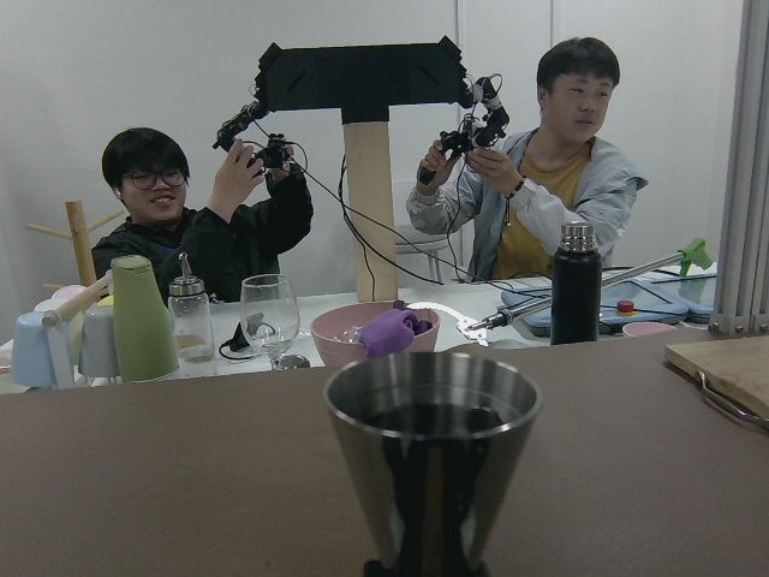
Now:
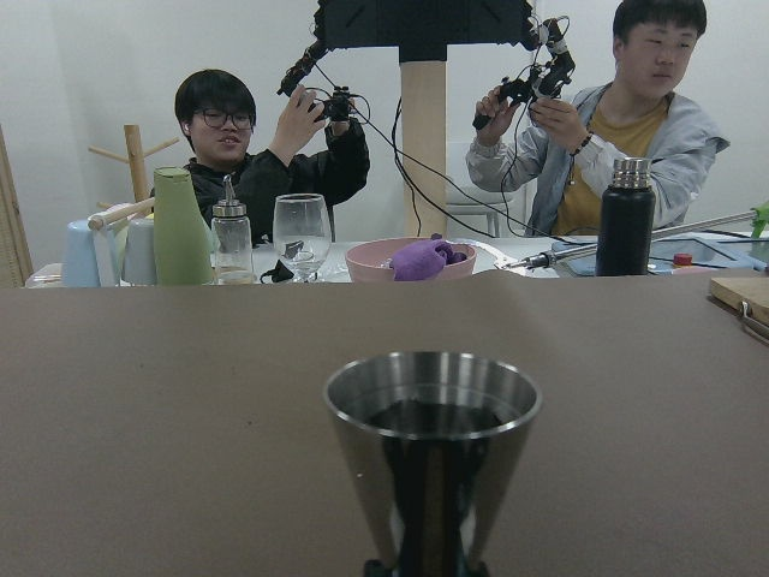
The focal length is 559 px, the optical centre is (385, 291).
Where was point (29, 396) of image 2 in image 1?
[15, 547]
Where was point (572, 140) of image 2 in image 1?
[507, 185]
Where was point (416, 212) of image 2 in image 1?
[368, 267]
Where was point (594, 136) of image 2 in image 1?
[526, 180]
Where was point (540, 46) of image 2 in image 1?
[475, 104]
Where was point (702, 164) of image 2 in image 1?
[625, 202]
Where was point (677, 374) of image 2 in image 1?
[657, 459]
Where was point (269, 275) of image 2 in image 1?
[227, 345]
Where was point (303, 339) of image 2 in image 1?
[293, 445]
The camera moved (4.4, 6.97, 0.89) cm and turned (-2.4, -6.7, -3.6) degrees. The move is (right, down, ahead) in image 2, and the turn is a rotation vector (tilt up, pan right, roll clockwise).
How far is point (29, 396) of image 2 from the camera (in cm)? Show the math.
Same point in image 1: (15, 547)
Lens distortion: small
Without the rotation = (15, 547) rotated by (2.4, 6.7, 3.6) degrees = (95, 484)
Disparity in y = 484 − 396 = 88 px
Pixels from centre = 484 − 291 = 193 px
Depth = (focal length × move down − pixels from centre × move ahead) ÷ disparity = (559 × 6.97 − 193 × 0.89) ÷ 88 = (3896.23 − 171.77) ÷ 88 = 3724.46 ÷ 88 = 42.3 cm
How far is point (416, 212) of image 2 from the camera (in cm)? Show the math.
Same point in image 1: (368, 267)
Lens distortion: small
Without the rotation = (368, 267) rotated by (2.4, 6.7, 3.6) degrees = (436, 244)
Disparity in y = 244 − 212 = 32 px
Pixels from centre = 244 − 291 = -47 px
Depth = (focal length × move down − pixels from centre × move ahead) ÷ disparity = (559 × 6.97 − (-47) × 0.89) ÷ 32 = (3896.23 − (-41.83)) ÷ 32 = 3938.06 ÷ 32 = 123.1 cm
